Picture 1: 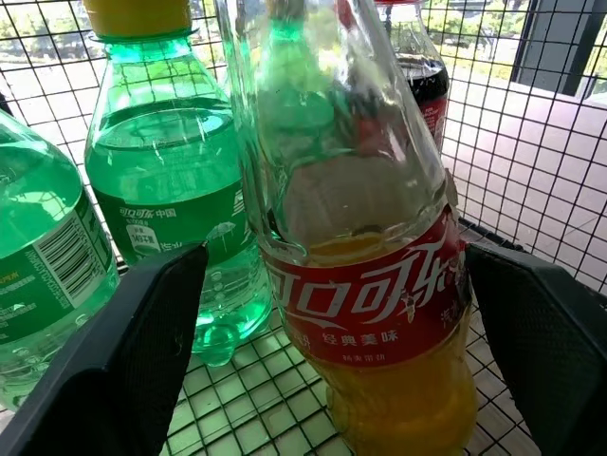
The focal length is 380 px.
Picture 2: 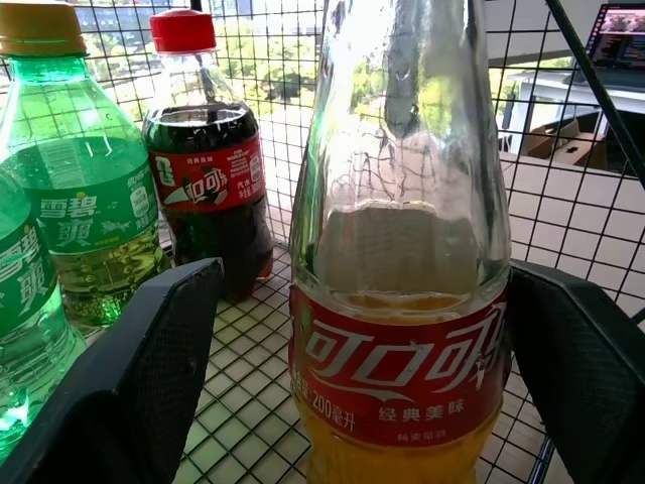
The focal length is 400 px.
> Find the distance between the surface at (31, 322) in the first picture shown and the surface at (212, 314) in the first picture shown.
around 65 millimetres
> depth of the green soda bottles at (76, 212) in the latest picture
around 169 millimetres
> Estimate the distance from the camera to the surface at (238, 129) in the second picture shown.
around 199 millimetres
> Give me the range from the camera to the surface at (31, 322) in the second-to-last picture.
around 119 millimetres
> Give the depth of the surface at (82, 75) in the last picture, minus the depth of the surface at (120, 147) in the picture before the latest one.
46 millimetres
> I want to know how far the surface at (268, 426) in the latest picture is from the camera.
around 177 millimetres
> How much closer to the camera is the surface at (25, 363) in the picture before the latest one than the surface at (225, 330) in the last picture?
106 millimetres
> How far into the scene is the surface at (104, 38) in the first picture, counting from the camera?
around 108 millimetres
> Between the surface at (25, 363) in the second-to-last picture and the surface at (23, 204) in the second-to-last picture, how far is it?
around 56 millimetres
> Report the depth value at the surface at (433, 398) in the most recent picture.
around 77 millimetres
